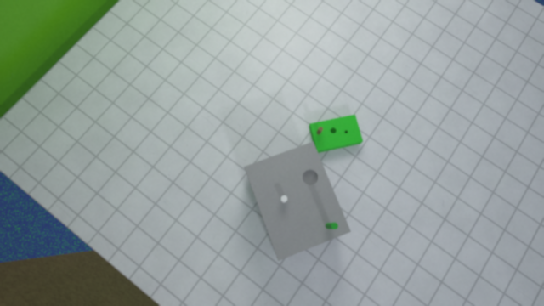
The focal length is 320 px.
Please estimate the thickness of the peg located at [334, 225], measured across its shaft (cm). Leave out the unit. 0.9
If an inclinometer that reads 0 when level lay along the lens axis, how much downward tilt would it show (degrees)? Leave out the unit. 77
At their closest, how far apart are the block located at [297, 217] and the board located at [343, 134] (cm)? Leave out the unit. 1.5
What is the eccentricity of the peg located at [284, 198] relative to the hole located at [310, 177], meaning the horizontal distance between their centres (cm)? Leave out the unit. 4.8
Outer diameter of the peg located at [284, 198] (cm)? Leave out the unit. 0.8
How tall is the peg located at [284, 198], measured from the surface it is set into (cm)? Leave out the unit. 1.4
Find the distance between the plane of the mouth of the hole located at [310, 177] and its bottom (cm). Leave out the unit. 0.6
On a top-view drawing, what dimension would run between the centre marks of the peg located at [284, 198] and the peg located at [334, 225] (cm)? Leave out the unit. 6.8
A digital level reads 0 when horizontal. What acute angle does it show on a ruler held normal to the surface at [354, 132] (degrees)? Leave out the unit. 90
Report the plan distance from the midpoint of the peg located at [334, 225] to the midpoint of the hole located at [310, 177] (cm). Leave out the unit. 6.9
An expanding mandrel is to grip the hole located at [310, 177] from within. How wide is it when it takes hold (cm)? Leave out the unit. 2.2
